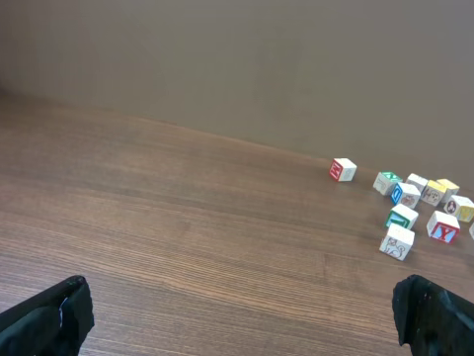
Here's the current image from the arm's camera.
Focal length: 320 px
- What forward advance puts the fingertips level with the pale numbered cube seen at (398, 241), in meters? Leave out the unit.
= 0.247
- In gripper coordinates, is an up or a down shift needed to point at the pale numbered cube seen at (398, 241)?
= down
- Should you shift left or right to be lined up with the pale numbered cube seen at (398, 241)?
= right
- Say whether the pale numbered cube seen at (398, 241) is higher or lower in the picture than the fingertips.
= higher
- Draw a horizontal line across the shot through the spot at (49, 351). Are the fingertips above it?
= yes
